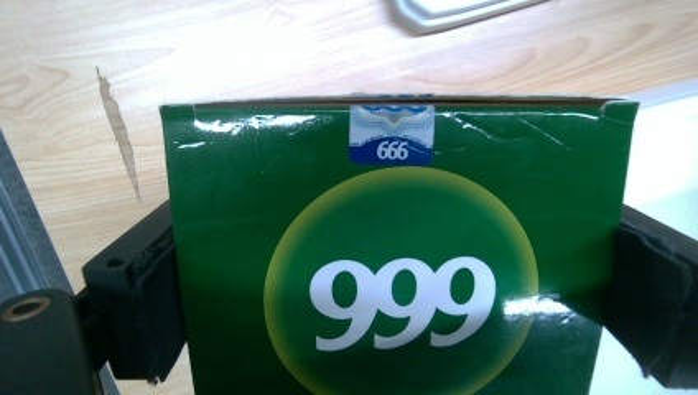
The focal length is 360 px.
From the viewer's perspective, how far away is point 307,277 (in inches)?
2.70

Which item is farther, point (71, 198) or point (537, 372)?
point (71, 198)

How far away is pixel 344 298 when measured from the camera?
2.74 inches

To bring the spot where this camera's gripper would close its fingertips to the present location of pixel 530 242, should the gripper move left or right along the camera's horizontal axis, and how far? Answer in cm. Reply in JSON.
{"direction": "right", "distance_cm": 2.6}

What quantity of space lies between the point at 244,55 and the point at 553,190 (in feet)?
0.763

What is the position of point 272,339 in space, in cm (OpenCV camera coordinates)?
(-1.5, 2.8, 7.1)

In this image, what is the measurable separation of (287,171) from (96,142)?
0.252 m

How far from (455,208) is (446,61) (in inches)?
8.78

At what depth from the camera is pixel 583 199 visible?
6.8cm

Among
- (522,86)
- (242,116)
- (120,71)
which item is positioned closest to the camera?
(242,116)

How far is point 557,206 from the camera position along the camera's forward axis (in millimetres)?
68

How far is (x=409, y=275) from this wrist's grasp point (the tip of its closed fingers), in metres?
0.045

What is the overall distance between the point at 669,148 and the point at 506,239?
12.56 inches

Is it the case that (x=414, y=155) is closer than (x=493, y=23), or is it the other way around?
(x=414, y=155)

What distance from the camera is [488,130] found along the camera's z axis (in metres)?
0.064

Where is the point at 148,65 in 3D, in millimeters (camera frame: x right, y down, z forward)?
(-137, -91, 243)

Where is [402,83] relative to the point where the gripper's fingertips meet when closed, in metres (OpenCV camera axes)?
(0.029, -0.091, 0.146)

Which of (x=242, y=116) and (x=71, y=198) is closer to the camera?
(x=242, y=116)

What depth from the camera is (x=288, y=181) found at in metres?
0.064

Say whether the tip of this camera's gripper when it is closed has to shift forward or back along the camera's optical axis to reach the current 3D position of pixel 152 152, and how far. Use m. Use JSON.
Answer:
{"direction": "forward", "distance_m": 0.141}

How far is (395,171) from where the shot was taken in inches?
2.54

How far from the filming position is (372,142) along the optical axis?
2.48 inches

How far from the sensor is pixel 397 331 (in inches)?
2.82

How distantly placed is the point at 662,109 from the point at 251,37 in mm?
318

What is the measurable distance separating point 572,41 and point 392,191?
27.9 cm

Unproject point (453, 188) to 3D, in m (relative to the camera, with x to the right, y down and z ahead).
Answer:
(0.019, -0.002, 0.066)

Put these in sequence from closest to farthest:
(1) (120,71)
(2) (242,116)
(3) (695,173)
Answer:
(2) (242,116) < (1) (120,71) < (3) (695,173)
